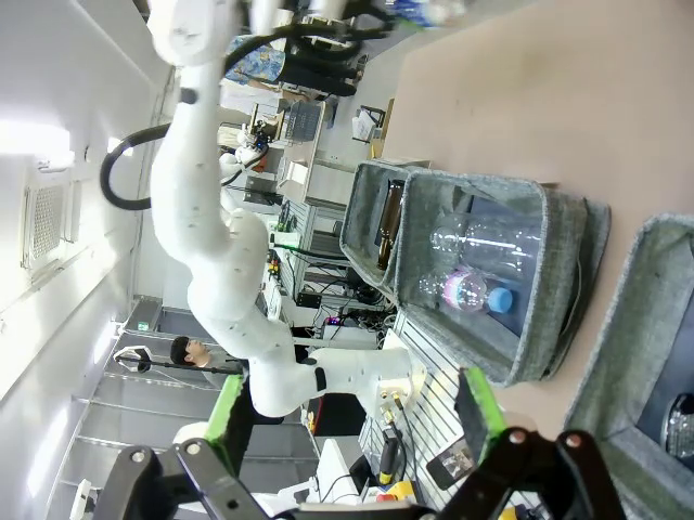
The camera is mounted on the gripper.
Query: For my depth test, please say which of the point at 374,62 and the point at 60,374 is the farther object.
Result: The point at 374,62
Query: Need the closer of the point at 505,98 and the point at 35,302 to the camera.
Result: The point at 505,98
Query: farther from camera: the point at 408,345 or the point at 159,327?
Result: The point at 159,327
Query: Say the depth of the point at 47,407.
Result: 2.34 m
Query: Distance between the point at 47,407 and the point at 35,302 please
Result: 0.91 m
